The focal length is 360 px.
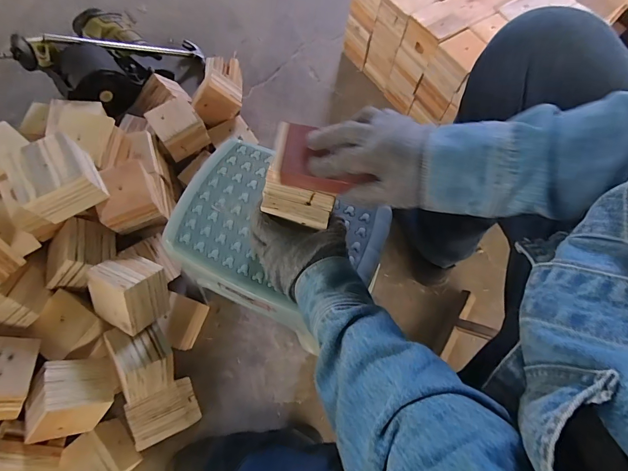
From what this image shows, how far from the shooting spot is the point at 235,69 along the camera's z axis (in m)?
0.922

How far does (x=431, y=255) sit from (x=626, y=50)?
0.425 m

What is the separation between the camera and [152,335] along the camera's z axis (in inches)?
24.19

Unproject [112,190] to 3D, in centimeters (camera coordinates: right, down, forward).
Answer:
(-34.7, -7.8, 61.8)

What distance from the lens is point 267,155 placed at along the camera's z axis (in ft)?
1.889

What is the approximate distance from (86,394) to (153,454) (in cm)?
24.4

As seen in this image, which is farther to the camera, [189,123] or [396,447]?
[189,123]

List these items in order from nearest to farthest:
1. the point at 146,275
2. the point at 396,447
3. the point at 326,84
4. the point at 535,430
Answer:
the point at 535,430
the point at 396,447
the point at 146,275
the point at 326,84

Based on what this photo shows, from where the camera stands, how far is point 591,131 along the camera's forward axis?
0.319 m

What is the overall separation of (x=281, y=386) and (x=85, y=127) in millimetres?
623

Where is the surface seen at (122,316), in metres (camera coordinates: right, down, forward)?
(-0.313, 0.133, 0.592)

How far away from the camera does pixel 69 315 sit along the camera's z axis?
2.064 ft

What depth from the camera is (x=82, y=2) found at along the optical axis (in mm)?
1103

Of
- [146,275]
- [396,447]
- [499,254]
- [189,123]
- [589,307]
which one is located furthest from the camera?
[499,254]

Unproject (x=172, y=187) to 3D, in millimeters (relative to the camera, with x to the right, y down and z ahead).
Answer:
(-324, -111, 825)

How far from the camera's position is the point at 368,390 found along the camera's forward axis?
0.304 m

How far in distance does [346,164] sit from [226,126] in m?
0.560

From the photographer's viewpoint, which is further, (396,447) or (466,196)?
(466,196)

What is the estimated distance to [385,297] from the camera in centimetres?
81.4

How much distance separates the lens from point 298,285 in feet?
1.382

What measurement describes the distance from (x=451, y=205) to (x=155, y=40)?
104.8 cm

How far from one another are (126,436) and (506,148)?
0.814 metres

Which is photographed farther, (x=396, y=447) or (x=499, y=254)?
(x=499, y=254)
